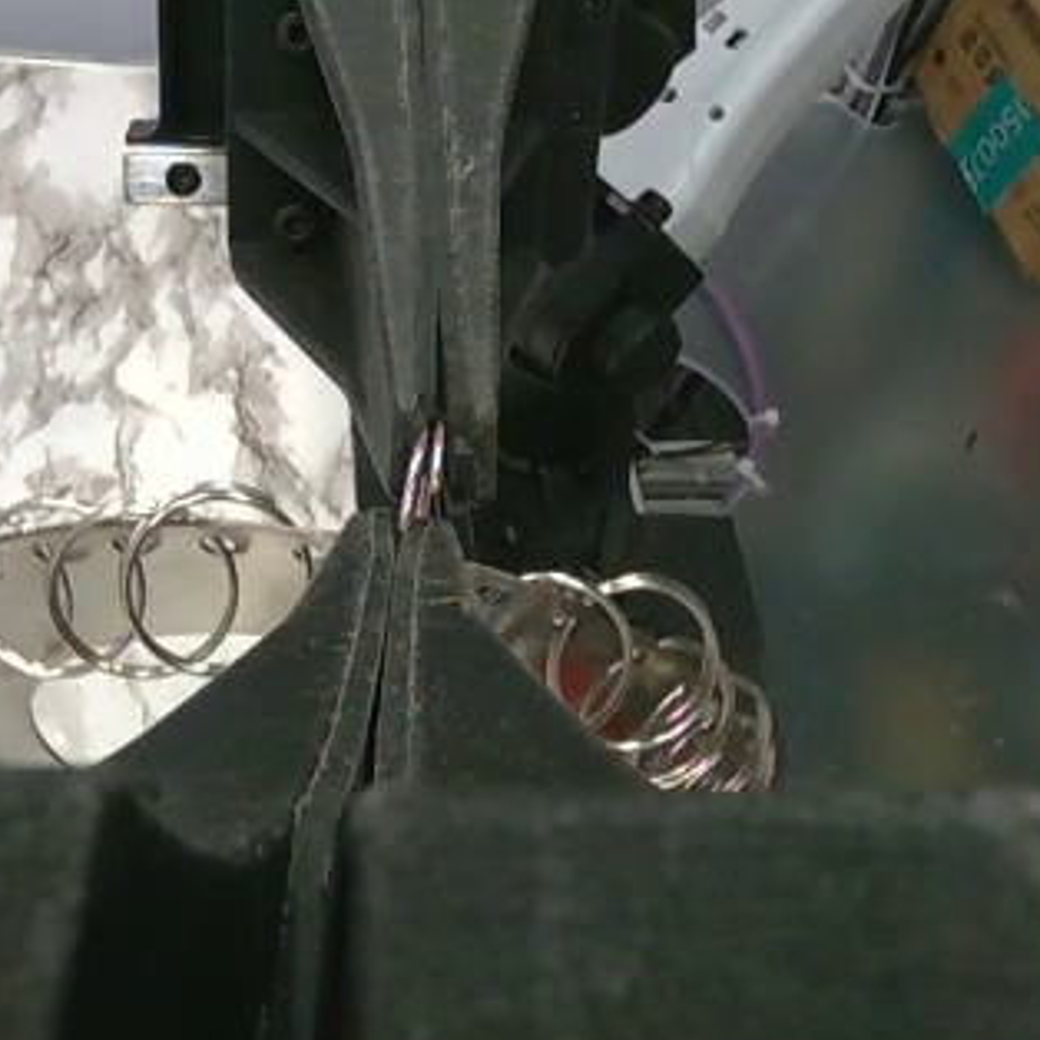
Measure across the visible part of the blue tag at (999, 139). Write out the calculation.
Real size ≈ 5.6 cm
Edges: (965, 179), (1028, 107)
Size in pixels = sqrt((1028 - 965)^2 + (179 - 107)^2) = 96 px
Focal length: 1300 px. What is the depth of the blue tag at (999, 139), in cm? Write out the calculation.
Distance = focal length * real size / size in pixels = 1300 * 5.6 / 96 = 75.8 cm
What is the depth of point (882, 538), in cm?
57.7
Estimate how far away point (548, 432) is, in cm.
52.7
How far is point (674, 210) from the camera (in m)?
0.454
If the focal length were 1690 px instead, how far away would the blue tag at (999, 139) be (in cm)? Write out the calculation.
Distance = focal length * real size / size in pixels = 1690 * 5.6 / 96 = 98.6 cm
